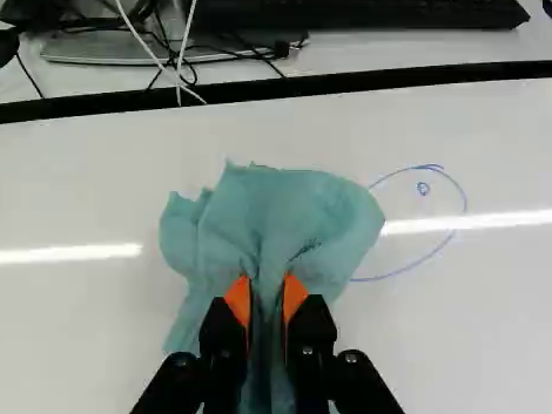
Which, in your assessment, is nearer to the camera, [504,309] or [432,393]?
[432,393]

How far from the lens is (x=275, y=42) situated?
365mm

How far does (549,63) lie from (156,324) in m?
0.576

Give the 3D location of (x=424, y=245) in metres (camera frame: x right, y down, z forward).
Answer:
(0.146, 0.039, 0.279)

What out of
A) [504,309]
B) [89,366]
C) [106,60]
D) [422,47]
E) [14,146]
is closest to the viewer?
[89,366]

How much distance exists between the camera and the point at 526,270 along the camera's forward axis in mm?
271

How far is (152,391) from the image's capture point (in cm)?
10.0

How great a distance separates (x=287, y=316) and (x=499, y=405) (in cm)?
22.9

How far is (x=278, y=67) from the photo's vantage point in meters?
0.372

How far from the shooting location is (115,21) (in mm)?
343

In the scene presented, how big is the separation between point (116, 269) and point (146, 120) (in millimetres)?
179

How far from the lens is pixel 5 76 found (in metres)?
0.353

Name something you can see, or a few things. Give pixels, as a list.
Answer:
- green towel (273, 212)

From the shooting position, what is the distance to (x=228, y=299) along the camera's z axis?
14.0cm

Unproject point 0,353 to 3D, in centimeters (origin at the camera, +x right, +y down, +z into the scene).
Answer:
(-24.1, 12.7, 21.8)

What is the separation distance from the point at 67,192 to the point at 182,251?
18.6cm

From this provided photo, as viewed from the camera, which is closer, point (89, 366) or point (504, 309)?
point (89, 366)

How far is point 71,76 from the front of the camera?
1.165 ft
